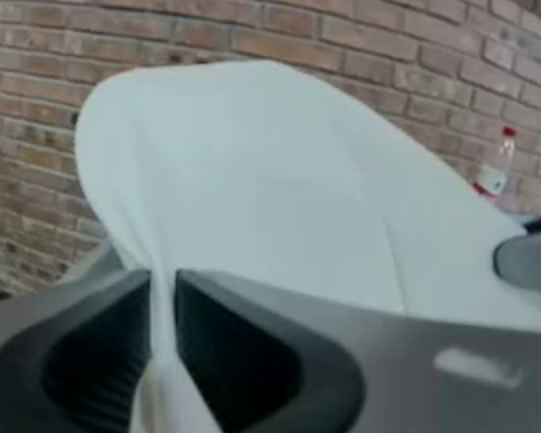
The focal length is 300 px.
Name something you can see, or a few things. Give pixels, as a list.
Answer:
- cushion [290, 204]

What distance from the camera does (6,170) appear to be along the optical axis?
23.30 inches

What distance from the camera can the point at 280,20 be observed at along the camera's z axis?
541mm

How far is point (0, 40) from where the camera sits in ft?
1.388

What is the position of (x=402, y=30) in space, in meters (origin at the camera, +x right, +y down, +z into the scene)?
(0.314, -0.372, 0.596)

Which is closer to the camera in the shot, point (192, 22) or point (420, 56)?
point (192, 22)

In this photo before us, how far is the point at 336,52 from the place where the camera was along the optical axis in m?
0.595

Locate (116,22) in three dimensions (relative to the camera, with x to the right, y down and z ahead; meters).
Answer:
(-0.297, -0.396, 0.474)

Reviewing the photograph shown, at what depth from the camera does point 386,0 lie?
0.559 m

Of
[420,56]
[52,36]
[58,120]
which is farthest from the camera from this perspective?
[420,56]

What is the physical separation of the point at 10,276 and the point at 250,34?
1.036 m

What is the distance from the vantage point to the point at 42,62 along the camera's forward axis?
47.8cm

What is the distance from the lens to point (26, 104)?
1.699ft

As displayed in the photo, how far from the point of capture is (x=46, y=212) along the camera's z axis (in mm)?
671

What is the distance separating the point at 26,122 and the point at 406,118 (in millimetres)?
914

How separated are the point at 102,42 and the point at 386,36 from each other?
61.9 cm

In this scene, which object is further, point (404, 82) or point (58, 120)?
point (404, 82)

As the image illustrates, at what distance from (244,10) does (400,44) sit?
0.351 meters
